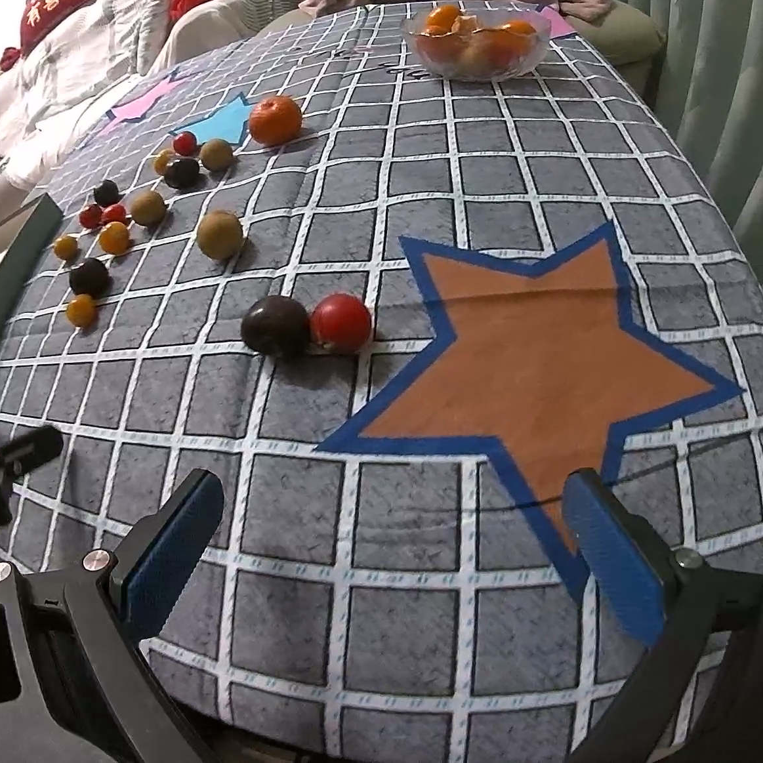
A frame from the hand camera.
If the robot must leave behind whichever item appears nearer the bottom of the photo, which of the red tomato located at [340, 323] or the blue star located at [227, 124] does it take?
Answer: the blue star
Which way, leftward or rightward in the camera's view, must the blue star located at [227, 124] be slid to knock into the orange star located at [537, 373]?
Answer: rightward
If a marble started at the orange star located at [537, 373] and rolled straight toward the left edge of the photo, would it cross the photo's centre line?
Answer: yes
